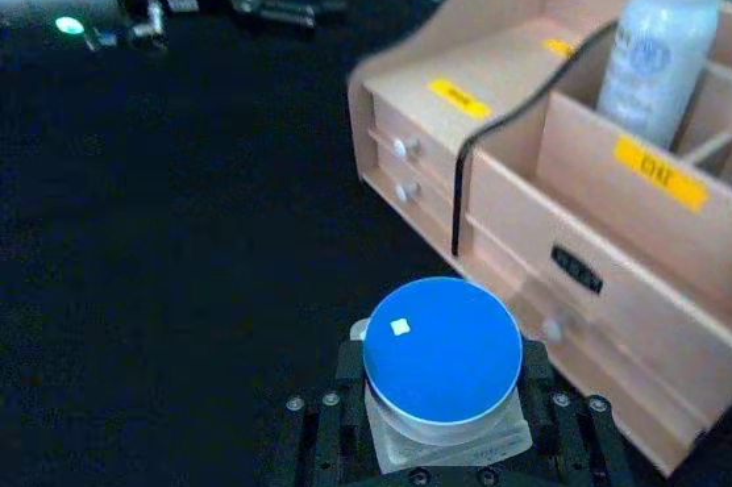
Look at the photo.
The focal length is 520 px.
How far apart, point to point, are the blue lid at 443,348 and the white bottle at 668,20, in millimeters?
Around 184 millimeters.
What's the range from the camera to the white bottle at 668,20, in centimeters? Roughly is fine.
Around 23 centimeters.
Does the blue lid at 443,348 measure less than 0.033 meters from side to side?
No.
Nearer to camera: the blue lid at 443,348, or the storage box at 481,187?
The blue lid.
